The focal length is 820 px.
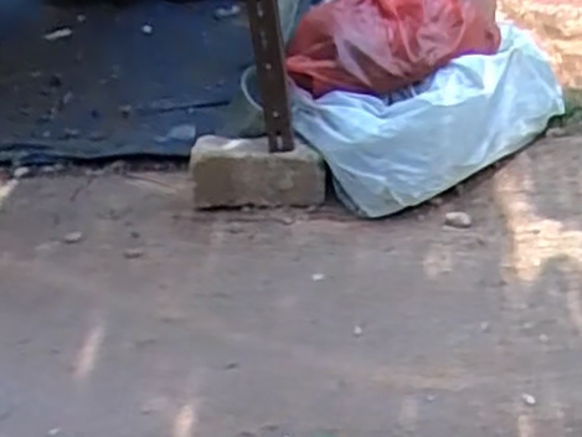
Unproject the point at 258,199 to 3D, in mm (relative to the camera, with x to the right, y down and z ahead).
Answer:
(-47, -30, 1256)

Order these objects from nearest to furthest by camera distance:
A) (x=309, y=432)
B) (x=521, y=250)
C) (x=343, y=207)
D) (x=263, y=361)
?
(x=309, y=432)
(x=263, y=361)
(x=521, y=250)
(x=343, y=207)

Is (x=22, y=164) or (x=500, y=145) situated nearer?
(x=500, y=145)

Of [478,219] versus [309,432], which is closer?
[309,432]

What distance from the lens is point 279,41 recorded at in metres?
1.167

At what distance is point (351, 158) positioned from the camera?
3.907 ft

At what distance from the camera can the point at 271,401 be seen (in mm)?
948

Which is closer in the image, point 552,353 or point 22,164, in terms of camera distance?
point 552,353

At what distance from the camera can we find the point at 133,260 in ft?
4.003

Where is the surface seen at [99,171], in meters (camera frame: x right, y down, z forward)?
(-0.315, -0.080, 1.415)

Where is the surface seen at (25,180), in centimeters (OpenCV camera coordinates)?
(-43.1, -6.5, 141.0)

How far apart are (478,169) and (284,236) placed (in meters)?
0.325

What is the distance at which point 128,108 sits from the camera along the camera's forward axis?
65.28 inches

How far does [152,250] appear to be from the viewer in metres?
1.227

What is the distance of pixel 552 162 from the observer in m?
1.306

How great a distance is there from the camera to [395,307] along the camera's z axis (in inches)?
41.23

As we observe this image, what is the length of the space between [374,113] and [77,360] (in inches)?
20.65

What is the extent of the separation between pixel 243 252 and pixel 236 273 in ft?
0.147

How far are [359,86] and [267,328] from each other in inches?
16.05

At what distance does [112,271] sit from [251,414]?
0.365 metres

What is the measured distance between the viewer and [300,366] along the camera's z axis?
3.254 feet

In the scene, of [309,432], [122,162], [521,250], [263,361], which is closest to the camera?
[309,432]

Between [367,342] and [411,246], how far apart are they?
0.204 meters
